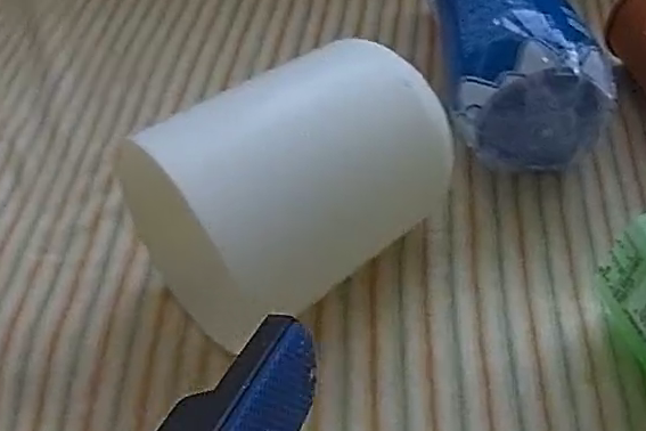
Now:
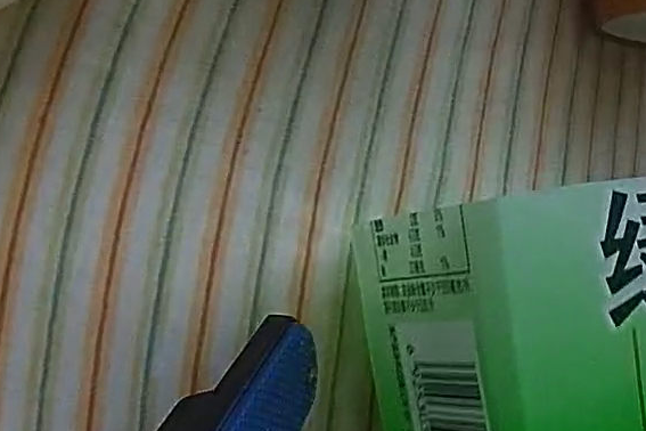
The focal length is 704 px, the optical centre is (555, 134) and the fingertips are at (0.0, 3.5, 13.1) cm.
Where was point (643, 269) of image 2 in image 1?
out of view
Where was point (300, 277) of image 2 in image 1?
[583, 332]
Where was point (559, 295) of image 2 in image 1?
out of view
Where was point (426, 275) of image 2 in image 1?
[626, 270]
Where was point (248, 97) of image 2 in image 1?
[524, 266]
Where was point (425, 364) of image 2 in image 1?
[642, 311]
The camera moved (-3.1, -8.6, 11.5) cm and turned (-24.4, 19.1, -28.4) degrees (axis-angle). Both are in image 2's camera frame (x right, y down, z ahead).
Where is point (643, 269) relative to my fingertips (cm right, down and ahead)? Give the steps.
Match in image 1: out of view, so can't triangulate
Estimated depth ≈ 11.1 cm
Right of the camera = (x − centre x) × depth ÷ focal length = (643 − 555) × 11.1 ÷ 704 = 1.4 cm
Down from the camera = (y − centre y) × depth ÷ focal length = (269 − 134) × 11.1 ÷ 704 = 2.1 cm
From the fingertips = (right, down, depth) − fingertips = (1.4, 2.1, 11.1) − (0.0, 3.5, 13.1) = (1.4, -1.4, -2.0) cm
If I closed now, would that point be between the fingertips? maybe
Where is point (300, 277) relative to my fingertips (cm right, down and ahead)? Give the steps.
Match in image 1: (583, 332)
Lens distortion: significant, but it mostly cancels in the depth
Without the rotation = (583, 332) rotated by (24.4, -19.1, 28.4) degrees = (324, -33)
Disparity in y = -33 − 277 = -310 px
Pixels from centre = -33 − 134 = -167 px
Depth = (focal length × move down − pixels from centre × move ahead) ÷ disparity = (704 × (-8.6) − (-167) × 11.5) ÷ (-310) = (-6054.4 − (-1920.5)) ÷ (-310) = -4133.9 ÷ (-310) = 13.3 cm
Right of the camera ≈ -5.1 cm
Down from the camera ≈ 2.9 cm
From the fingertips = (right, down, depth) − fingertips = (-5.1, 2.9, 13.3) − (0.0, 3.5, 13.1) = (-5.1, -0.6, 0.2) cm
If I closed now, would that point be between the fingertips? no
